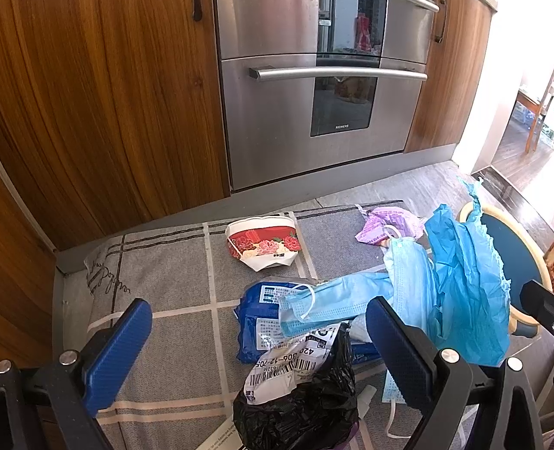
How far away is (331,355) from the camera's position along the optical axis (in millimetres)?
174

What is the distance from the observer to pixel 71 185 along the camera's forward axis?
40.9 cm

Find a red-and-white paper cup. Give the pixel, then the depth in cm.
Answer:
(264,245), 33.4 cm

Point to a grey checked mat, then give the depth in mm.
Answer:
(173, 286), 315 mm

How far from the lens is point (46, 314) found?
1.186ft

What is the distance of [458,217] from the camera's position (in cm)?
36.2

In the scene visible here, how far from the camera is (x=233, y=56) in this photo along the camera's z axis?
0.399 meters

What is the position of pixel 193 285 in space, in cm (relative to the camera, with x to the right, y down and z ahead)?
(-10.5, 7.7, 31.9)

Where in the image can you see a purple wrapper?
(386, 232)

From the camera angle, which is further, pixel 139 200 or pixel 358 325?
pixel 139 200

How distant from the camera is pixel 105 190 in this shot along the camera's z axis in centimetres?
45.8

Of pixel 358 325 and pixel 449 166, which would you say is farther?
pixel 449 166

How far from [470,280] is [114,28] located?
0.546 m

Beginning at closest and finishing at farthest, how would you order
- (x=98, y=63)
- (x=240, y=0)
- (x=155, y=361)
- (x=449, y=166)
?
(x=155, y=361) < (x=98, y=63) < (x=240, y=0) < (x=449, y=166)

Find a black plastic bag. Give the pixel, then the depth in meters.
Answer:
[299, 412], 0.156 meters

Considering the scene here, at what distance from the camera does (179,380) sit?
23.6 centimetres

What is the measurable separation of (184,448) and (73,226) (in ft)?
1.684

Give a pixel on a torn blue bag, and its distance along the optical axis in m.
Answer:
(467,282), 0.178 m

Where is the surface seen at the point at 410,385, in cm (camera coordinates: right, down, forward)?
(4.5, 5.2, 6.7)

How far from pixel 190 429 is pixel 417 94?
904 millimetres

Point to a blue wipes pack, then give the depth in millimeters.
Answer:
(260, 321), 263 millimeters

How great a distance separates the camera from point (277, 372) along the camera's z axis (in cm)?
17.5

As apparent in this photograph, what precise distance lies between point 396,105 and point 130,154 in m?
0.683
